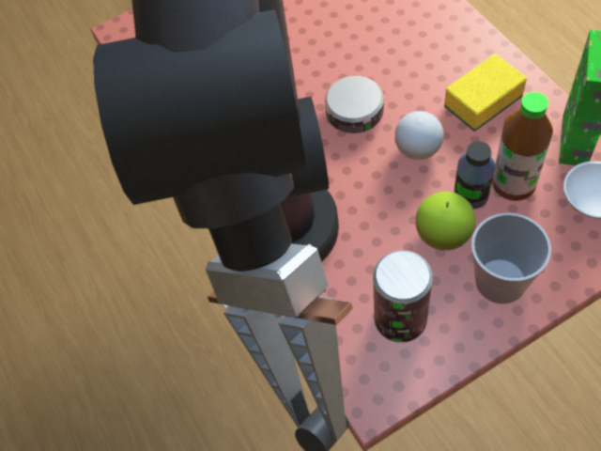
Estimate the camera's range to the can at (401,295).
About 33.2 inches.

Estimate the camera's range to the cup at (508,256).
About 38.3 inches.

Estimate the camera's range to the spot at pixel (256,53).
About 18.6 inches.

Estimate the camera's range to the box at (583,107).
About 37.3 inches.

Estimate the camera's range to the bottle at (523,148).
About 36.7 inches.

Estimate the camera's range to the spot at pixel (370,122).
About 43.1 inches.

